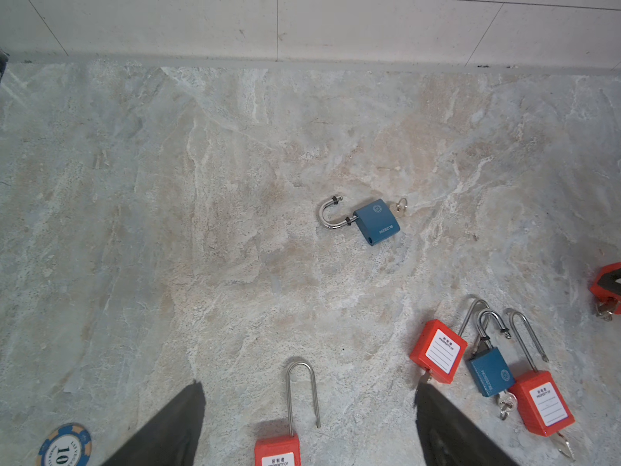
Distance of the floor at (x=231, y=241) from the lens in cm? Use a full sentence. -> The range from the camera to the floor at (x=231, y=241) is 29.8 centimetres.
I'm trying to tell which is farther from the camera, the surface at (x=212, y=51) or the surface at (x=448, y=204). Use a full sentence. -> Comparing how far the surface at (x=212, y=51) and the surface at (x=448, y=204) are from the camera, the farther is the surface at (x=212, y=51).
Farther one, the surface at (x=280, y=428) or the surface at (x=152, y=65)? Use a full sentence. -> Of the surface at (x=280, y=428) and the surface at (x=152, y=65), the more remote from the camera is the surface at (x=152, y=65).
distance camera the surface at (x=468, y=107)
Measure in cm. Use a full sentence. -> The depth of the surface at (x=468, y=107) is 42.0 centimetres.
